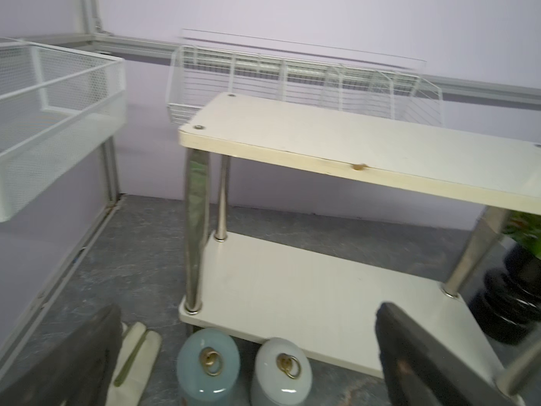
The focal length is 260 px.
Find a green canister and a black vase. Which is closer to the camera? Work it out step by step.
Green canister: pixel (209, 353), depth ~ 33.1 cm
Black vase: pixel (515, 302), depth ~ 46.7 cm
Depths: 33.1 < 46.7
Answer: green canister
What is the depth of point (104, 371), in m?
0.086
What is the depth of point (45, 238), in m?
0.520
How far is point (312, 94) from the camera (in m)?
0.638
